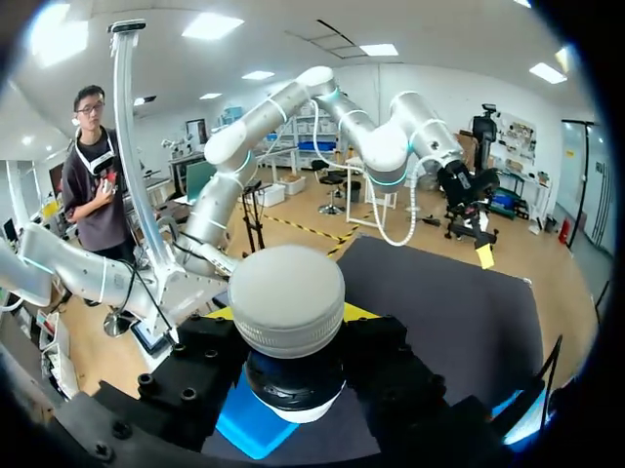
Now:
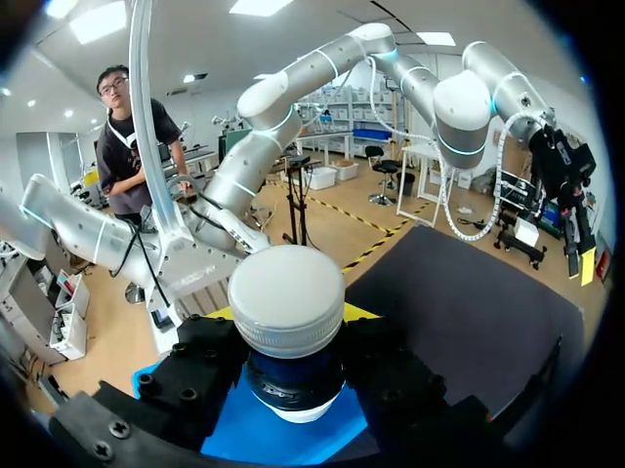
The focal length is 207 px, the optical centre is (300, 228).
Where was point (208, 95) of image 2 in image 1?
[157, 117]
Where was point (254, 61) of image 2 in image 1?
[202, 82]
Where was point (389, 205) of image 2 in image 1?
[338, 213]
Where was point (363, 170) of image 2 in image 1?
[311, 182]
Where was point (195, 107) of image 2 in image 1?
[145, 131]
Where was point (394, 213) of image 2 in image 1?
[343, 221]
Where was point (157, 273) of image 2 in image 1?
[159, 303]
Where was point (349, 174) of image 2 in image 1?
[297, 188]
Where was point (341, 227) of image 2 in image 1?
[296, 240]
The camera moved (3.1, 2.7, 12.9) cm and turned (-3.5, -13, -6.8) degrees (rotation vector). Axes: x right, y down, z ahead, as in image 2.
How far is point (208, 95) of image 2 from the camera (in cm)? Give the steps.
Same point in image 1: (157, 117)
Lens distortion: too large to triangulate
Depth by eye ≈ 446.9 cm
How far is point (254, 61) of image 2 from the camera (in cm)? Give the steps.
Same point in image 1: (202, 82)
Lens distortion: too large to triangulate
Depth by eye ≈ 343.5 cm
